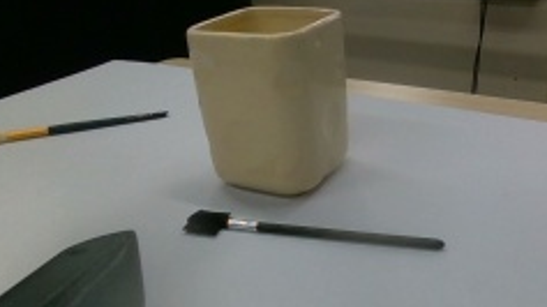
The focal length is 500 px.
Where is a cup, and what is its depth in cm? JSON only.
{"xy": [264, 49], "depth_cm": 28.7}
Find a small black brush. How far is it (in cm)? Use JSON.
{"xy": [206, 220], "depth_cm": 32.4}
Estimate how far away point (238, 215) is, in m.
0.33
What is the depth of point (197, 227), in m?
0.32
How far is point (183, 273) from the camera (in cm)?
28.3
